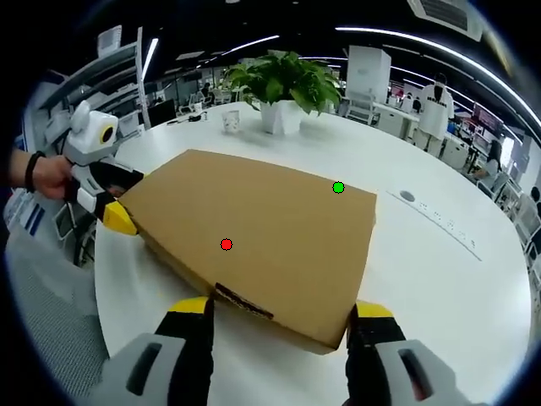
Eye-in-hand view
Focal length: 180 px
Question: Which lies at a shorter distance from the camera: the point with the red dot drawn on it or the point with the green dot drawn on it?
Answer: the point with the red dot drawn on it

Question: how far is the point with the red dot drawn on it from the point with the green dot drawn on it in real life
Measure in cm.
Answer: 11.6 centimetres

